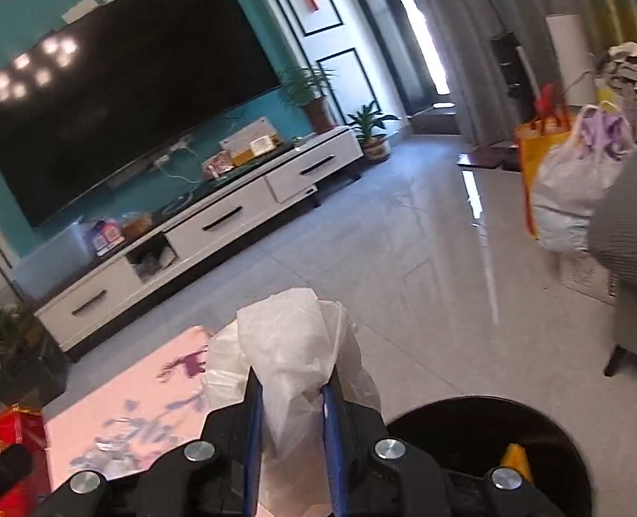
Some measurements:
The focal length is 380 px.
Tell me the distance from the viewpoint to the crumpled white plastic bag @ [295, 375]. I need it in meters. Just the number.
0.10
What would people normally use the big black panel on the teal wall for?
It looks like a television, used for watching shows and films.
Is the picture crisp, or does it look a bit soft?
It looks a bit soft, with fine details smeared.
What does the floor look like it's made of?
Glossy grey tiles
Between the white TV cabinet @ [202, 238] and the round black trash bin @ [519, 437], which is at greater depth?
white TV cabinet
